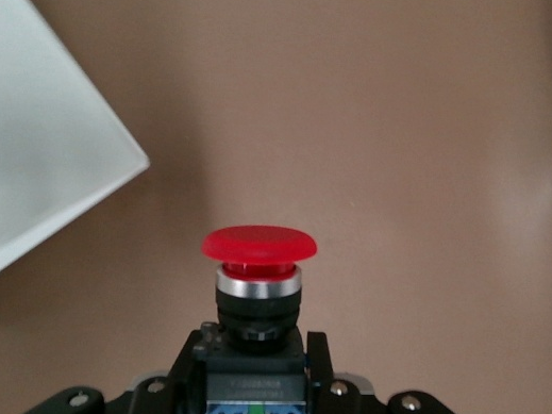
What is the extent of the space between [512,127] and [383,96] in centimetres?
13.9

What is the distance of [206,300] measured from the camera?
14.94 inches

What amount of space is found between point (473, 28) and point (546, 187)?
7.04 inches

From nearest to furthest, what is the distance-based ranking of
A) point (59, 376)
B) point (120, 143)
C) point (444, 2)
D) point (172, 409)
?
point (172, 409)
point (120, 143)
point (59, 376)
point (444, 2)

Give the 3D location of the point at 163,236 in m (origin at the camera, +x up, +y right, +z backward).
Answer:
(-0.027, -0.102, -0.374)

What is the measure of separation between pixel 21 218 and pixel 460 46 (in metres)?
0.402

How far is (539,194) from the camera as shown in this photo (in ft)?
1.356

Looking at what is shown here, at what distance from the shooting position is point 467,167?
0.405 metres

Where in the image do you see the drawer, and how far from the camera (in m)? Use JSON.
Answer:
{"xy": [18, 153], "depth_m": 0.226}

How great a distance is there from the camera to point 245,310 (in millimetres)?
129

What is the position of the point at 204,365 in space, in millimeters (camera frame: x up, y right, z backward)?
(-52, -23, -136)

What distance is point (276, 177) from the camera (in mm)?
384

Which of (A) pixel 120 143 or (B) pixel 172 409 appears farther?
(A) pixel 120 143

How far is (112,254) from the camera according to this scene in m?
0.370

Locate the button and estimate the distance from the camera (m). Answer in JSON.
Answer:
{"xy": [257, 246], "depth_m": 0.131}

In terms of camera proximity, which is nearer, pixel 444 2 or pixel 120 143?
pixel 120 143

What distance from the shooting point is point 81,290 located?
0.367 m

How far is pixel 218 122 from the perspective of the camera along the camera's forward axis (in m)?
0.378

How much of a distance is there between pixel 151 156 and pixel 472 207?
31.4 centimetres
